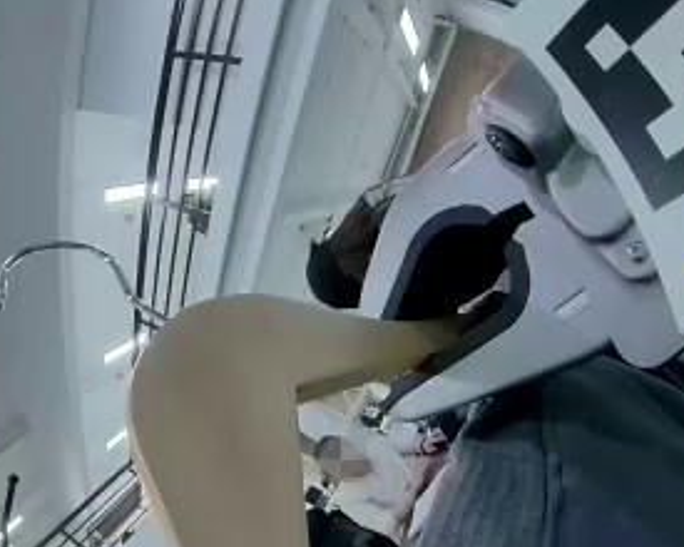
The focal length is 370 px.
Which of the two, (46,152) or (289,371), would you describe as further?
(46,152)

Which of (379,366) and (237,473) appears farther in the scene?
(379,366)

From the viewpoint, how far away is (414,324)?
0.525 feet

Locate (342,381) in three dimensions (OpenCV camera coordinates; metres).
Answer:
(0.001, 0.035, 0.120)

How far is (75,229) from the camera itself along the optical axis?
4.440 m

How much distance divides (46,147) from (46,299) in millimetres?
2092

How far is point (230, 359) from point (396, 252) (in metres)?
0.093

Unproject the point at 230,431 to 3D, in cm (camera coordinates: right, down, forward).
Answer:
(-2.9, 4.1, 8.9)

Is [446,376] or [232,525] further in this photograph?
[446,376]

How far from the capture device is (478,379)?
136 mm

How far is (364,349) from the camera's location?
130 mm

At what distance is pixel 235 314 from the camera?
4.36 inches

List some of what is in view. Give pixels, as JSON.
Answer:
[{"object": "dark grey garment", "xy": [618, 508]}]

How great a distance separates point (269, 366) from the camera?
107 mm

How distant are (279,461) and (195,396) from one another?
0.096ft

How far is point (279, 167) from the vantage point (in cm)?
345.1

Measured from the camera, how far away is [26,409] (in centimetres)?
422.8

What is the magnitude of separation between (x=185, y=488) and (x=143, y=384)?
3.1cm
